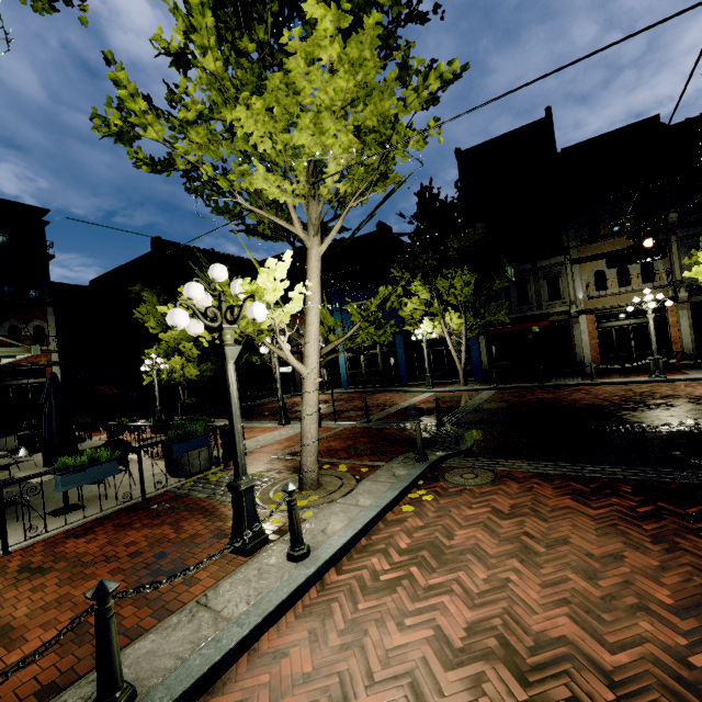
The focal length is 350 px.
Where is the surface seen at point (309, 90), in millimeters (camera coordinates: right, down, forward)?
(-504, -3192, 4301)

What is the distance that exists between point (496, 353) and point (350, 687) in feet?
69.1

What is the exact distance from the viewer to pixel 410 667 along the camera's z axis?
8.87 ft

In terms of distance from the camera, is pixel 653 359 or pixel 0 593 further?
pixel 653 359

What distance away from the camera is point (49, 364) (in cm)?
1920

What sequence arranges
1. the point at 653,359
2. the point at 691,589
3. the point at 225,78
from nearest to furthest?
the point at 691,589 < the point at 225,78 < the point at 653,359

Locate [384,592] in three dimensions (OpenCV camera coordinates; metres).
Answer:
(0.34, 2.47, 3.58)

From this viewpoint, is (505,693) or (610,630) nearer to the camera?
(505,693)

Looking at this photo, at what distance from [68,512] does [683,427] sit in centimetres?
1286

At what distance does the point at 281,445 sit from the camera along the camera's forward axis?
10172 millimetres

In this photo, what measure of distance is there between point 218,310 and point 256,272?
29.5 meters

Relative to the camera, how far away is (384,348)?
25547 mm

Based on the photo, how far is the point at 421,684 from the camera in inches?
101

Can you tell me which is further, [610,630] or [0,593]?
[0,593]

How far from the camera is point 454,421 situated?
11180 mm

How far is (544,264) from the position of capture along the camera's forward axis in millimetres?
19969

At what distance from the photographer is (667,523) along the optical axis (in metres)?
4.21

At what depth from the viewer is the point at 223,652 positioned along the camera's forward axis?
2.87 metres

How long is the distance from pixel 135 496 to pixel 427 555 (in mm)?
6067

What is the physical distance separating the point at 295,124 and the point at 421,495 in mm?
5840

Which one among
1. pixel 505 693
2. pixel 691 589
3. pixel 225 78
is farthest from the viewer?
pixel 225 78

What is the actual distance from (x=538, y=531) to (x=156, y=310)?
67.0 feet

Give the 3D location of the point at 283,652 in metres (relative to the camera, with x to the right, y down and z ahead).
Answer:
(-0.58, 2.57, 2.99)
